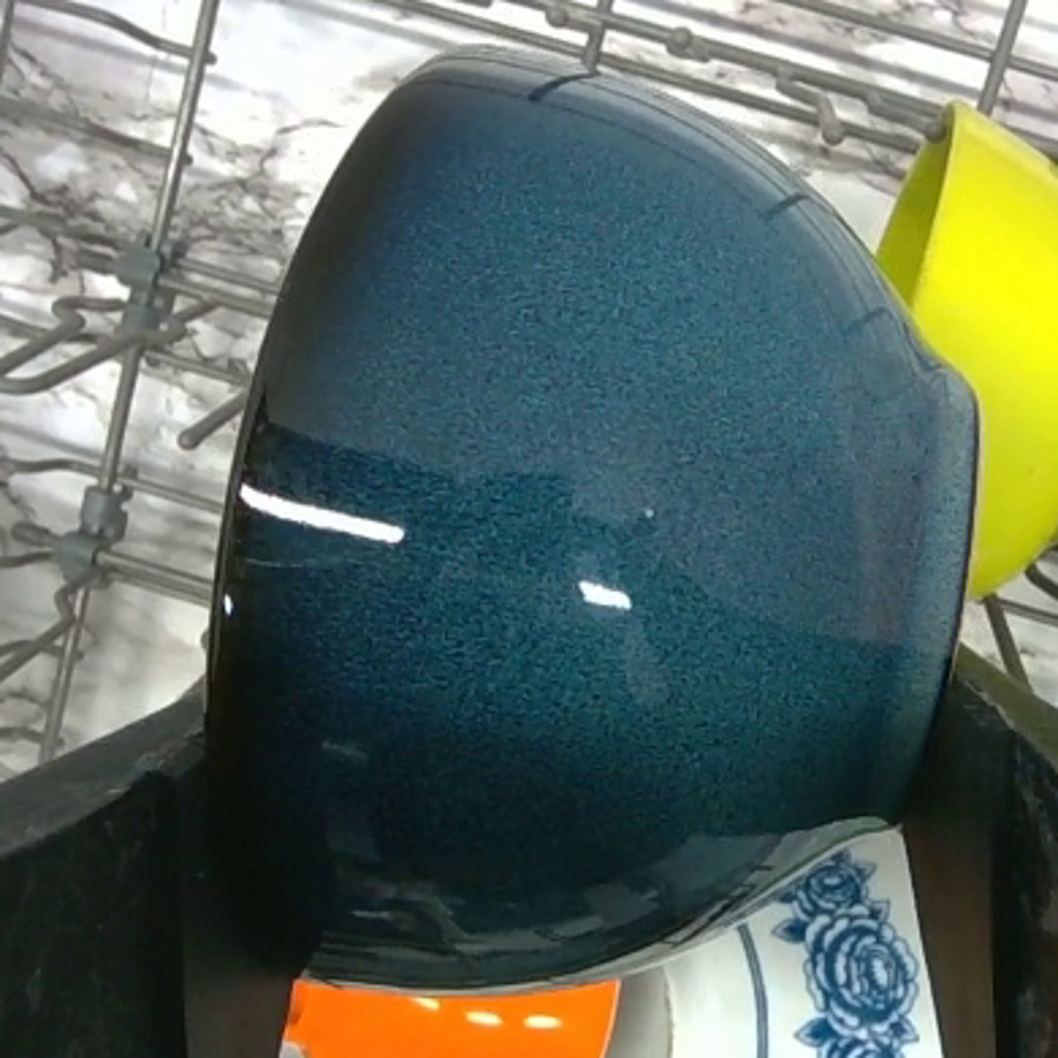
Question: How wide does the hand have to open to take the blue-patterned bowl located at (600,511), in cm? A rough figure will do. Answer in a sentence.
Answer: The breadth of the blue-patterned bowl located at (600,511) is about 7 cm.

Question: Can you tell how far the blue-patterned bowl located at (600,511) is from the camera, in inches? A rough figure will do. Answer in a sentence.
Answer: From where the picture was taken, the blue-patterned bowl located at (600,511) is about 4 in away.

